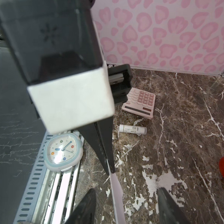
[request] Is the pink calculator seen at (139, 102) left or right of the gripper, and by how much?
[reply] Measured sideways from the fingers, the position of the pink calculator seen at (139, 102) is 0.056 m right.
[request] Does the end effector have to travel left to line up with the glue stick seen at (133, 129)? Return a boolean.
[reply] false
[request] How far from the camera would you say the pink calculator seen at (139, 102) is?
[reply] From the viewpoint of this photo, the pink calculator seen at (139, 102) is 0.500 m away.
